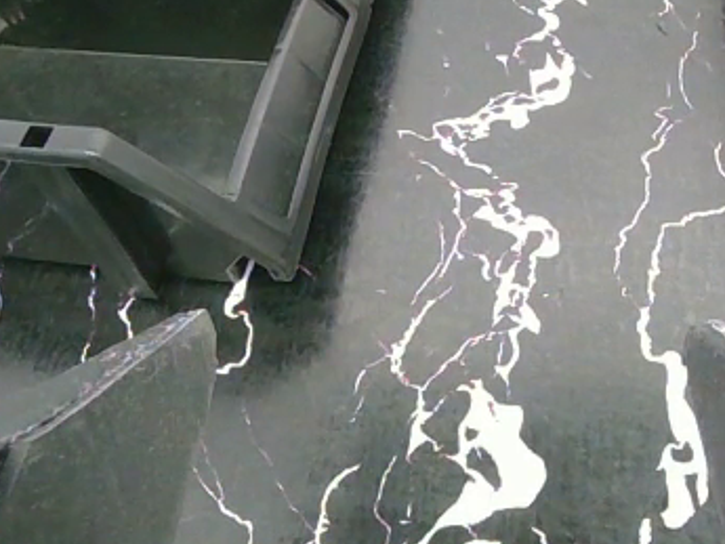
If you stretched a string from pixel x=139, y=194 straight to pixel x=358, y=154, how long would it be?
A: 0.100m B: 0.191m
-> A: 0.100m
If you stretched a string from pixel x=394, y=314 straight to pixel x=36, y=278, how long would it be?
A: 0.124m B: 0.064m C: 0.033m D: 0.017m
-> A: 0.124m
If you stretched a string from pixel x=389, y=19 straight to pixel x=238, y=345, how long would it be?
A: 0.080m B: 0.153m C: 0.293m
-> B: 0.153m
Guess how far pixel x=389, y=19 is from the lens.
A: 0.190m B: 0.336m
-> B: 0.336m
Estimate the distance between the camera and pixel x=358, y=154.
A: 0.301m B: 0.180m
-> A: 0.301m
How far away does pixel x=139, y=194 sit from the point where this was shot?
A: 0.059m B: 0.091m C: 0.142m D: 0.221m
-> D: 0.221m
What is the range offset of pixel x=36, y=278 behind pixel x=97, y=232?
A: 0.031m B: 0.045m
-> B: 0.045m
